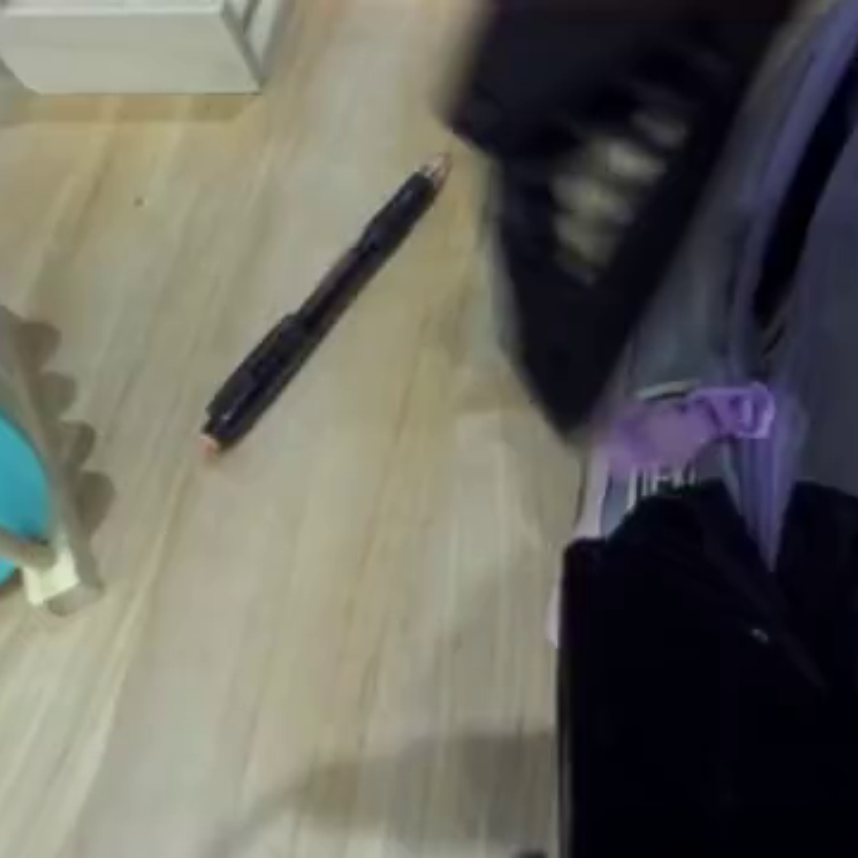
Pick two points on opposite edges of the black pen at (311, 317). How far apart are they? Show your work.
Real size ≈ 14.8 cm
Opposite edges: (205, 443), (447, 157)
Size in pixels = √((447 − 205)² + (443 − 157)²) = 375 px
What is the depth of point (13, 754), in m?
0.264
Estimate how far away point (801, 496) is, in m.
0.184
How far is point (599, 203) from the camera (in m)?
0.138
